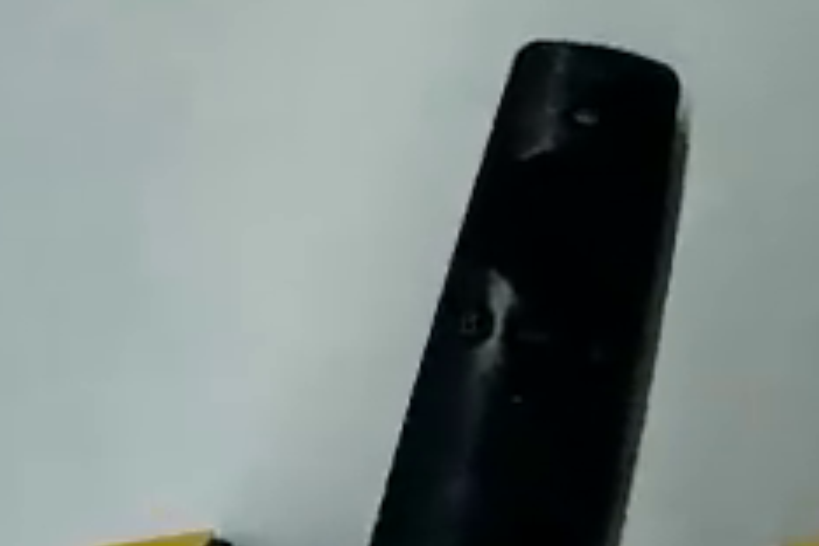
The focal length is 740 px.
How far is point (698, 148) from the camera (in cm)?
16.2
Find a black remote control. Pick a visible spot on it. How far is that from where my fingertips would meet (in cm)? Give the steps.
Where the fingertips would meet: pixel (500, 474), depth ≈ 12.4 cm
Black remote control: pixel (509, 481), depth ≈ 11.6 cm
Forward = object depth - fingertip depth = 11.6 - 12.4 = -0.8 cm
Right of the fingertips ≈ 0.2 cm
Down from the fingertips ≈ -0.2 cm
Total distance = √(forward² + right² + down²) = √((-0.8)² + 0.2² + (-0.2)²) = 0.8 cm
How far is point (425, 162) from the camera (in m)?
0.160
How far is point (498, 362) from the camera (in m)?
0.126
